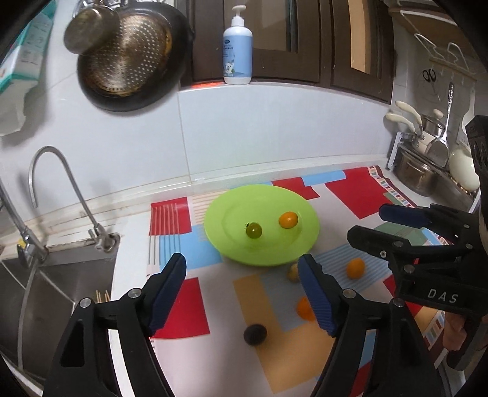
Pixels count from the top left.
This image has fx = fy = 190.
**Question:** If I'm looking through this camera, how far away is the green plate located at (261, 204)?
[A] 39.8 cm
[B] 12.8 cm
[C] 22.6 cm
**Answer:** A

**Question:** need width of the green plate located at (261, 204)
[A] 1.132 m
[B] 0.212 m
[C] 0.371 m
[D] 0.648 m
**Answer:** B

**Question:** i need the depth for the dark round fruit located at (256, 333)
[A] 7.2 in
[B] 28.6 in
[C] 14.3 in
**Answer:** A

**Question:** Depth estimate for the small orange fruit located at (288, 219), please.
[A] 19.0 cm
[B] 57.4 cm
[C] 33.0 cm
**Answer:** C

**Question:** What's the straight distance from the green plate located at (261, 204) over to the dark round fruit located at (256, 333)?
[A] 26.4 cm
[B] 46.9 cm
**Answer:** A

